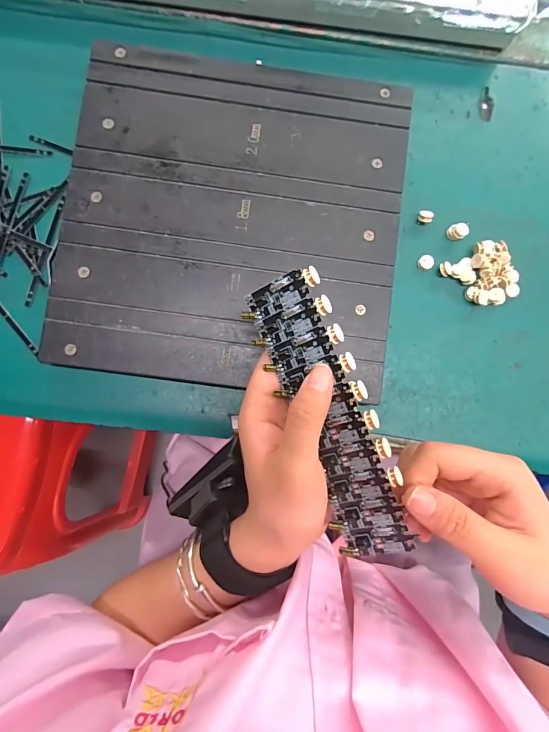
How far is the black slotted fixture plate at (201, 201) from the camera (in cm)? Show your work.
Edge pixels: (65, 200), (397, 248)
Real size ≈ 23.6 cm
Size in pixels = sqrt((397 - 65)^2 + (248 - 200)^2) = 335 px
Focal length ≈ 360 px
Depth = focal length * real size / size in pixels = 360 * 23.6 / 335 = 25.4 cm
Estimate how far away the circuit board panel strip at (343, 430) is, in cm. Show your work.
Edge pixels: (273, 280), (391, 553)
Real size ≈ 15.8 cm
Size in pixels = sqrt((391 - 273)^2 + (553 - 280)^2) = 297 px
Depth = focal length * real size / size in pixels = 360 * 15.8 / 297 = 19.2 cm
